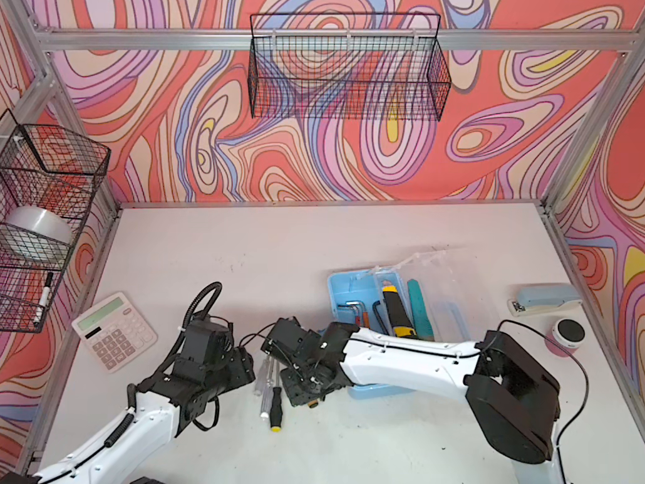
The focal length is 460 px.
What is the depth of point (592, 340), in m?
0.983
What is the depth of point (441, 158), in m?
1.179
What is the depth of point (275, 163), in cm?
118.5
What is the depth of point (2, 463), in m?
0.817
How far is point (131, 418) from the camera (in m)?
0.547
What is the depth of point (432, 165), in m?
1.201
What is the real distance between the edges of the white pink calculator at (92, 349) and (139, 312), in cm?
11.6
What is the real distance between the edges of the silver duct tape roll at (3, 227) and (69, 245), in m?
0.095
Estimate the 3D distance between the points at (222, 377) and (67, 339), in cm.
48.5
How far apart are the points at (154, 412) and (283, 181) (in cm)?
77.4
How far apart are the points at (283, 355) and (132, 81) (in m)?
0.711
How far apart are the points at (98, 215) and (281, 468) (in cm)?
80.7
